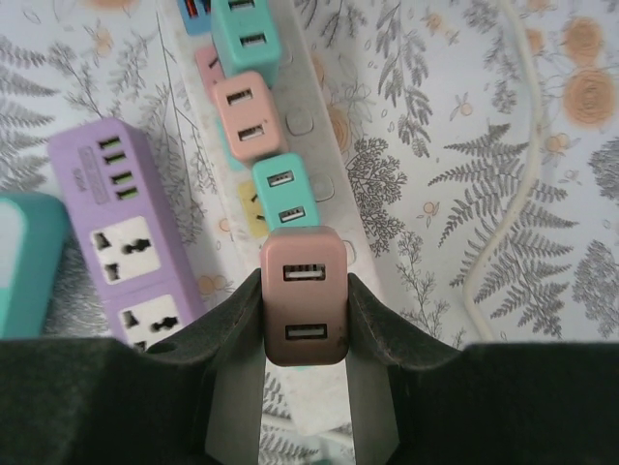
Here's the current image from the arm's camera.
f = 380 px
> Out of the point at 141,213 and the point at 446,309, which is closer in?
the point at 141,213
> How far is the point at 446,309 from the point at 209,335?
roughly 221 mm
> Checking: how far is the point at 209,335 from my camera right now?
roughly 83 mm
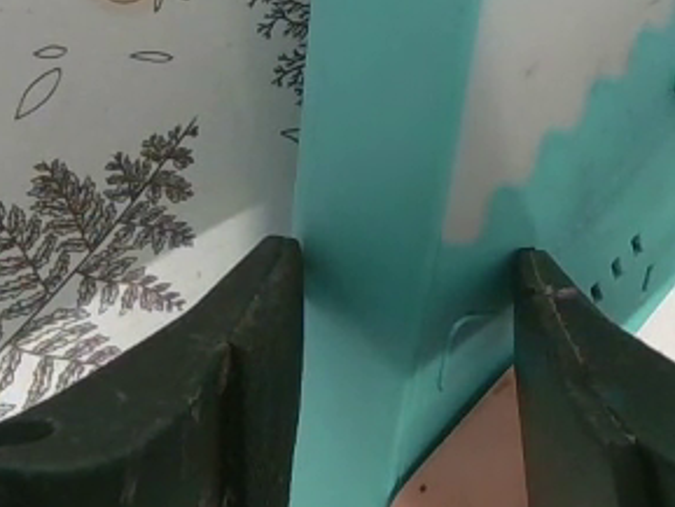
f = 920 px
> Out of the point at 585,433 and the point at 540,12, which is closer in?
the point at 585,433
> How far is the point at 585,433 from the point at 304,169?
roughly 71 mm
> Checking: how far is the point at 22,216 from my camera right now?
roughly 141 mm
